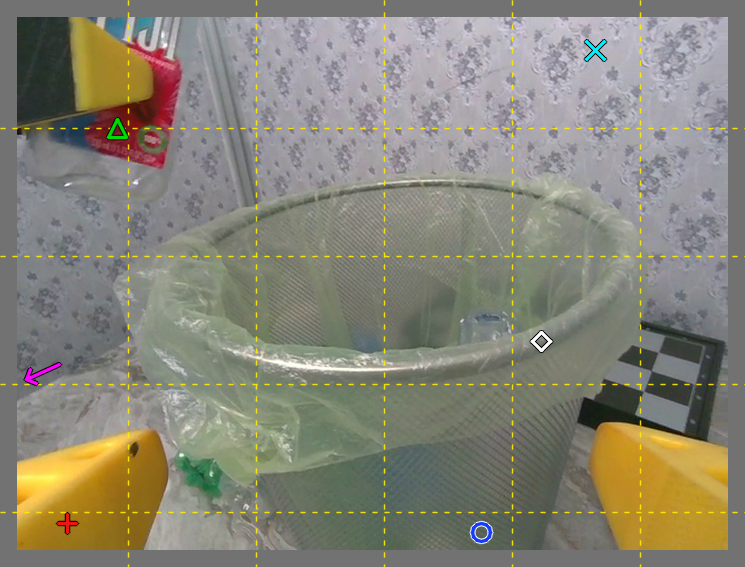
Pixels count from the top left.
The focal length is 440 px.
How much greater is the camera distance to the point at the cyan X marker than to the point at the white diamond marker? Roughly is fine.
Approximately 0.32 metres.
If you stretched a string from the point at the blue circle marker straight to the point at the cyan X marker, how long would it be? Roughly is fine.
Approximately 0.51 metres.
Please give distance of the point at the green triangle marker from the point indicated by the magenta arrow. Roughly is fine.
Approximately 0.67 metres.
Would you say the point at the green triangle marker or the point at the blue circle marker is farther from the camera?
The point at the blue circle marker.
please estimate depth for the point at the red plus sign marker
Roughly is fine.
Approximately 0.07 metres.
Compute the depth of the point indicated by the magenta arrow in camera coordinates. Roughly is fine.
Approximately 0.67 metres.
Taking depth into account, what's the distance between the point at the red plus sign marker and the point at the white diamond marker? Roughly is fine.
Approximately 0.15 metres.
